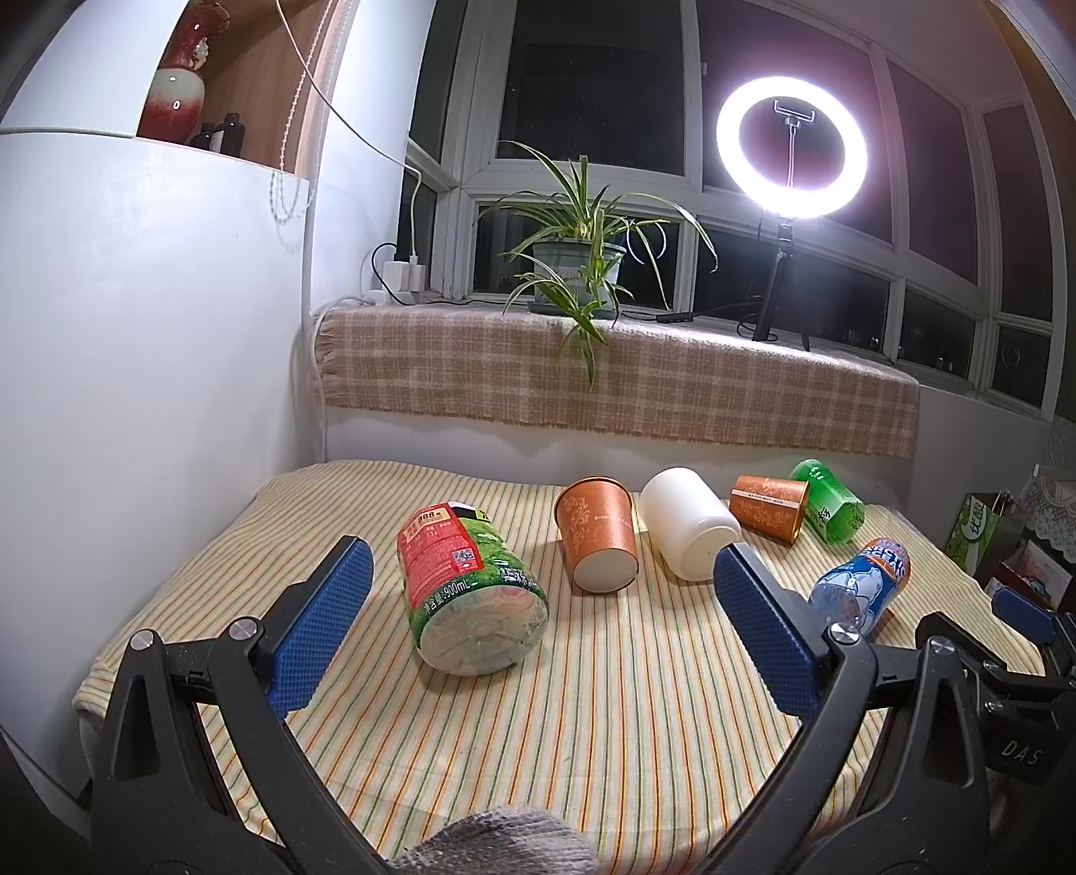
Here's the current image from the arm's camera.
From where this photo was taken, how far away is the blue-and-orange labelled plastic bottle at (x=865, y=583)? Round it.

The camera is 22 centimeters from the blue-and-orange labelled plastic bottle at (x=865, y=583).

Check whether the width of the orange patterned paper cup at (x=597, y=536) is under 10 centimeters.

yes

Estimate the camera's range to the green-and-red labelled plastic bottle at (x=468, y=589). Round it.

20 centimeters.

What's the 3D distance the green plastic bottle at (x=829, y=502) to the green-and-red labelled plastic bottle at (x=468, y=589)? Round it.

It comes to 41 centimeters.

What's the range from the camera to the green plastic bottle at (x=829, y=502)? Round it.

Estimated at 38 centimeters.

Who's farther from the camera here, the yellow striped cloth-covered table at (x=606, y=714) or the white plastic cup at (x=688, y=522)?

The farther one is the white plastic cup.

